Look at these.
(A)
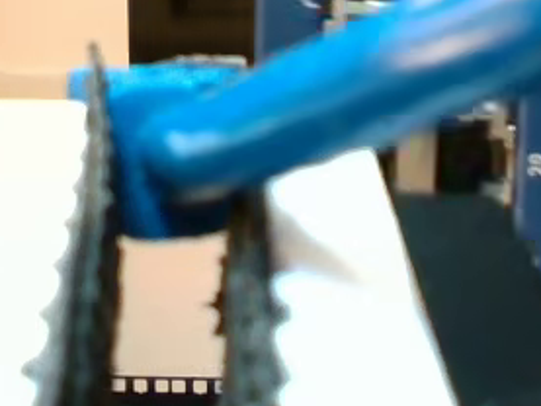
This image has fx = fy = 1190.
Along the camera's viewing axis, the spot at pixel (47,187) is 94 mm out.
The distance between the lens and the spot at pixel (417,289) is 83 mm.
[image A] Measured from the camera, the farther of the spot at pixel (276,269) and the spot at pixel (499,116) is the spot at pixel (499,116).
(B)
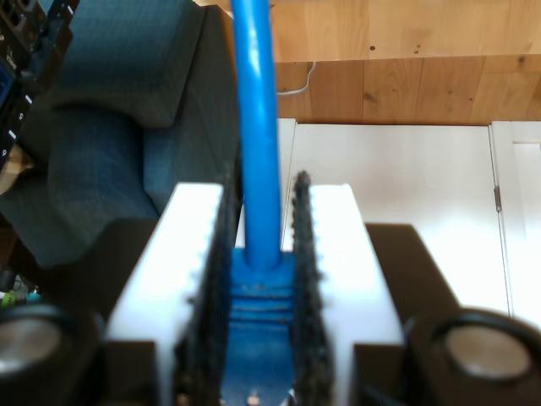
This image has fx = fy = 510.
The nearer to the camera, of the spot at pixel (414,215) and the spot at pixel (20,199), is the spot at pixel (20,199).
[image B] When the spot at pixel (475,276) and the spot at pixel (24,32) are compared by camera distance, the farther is the spot at pixel (475,276).
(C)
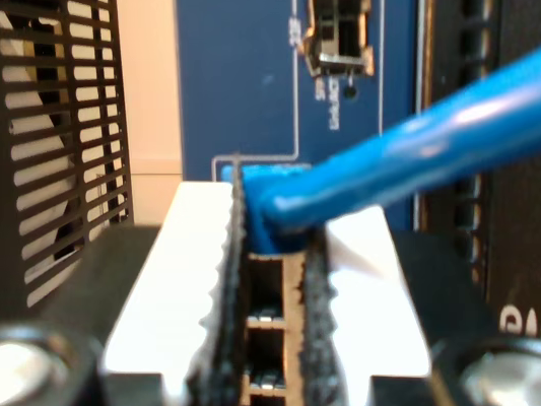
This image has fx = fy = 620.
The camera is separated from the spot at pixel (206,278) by 81 mm.
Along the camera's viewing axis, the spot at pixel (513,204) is 106 mm out.
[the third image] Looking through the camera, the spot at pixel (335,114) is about 115 mm away.
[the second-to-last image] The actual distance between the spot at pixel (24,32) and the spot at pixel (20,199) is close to 1173 mm.
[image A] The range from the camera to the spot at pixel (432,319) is 80 mm.
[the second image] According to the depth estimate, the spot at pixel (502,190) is 1795 mm from the camera.
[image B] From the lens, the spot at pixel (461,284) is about 1656 mm away.
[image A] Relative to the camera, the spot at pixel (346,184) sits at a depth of 96 mm.
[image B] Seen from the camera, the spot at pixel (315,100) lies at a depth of 1971 mm.
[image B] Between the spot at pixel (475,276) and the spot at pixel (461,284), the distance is 53 mm.
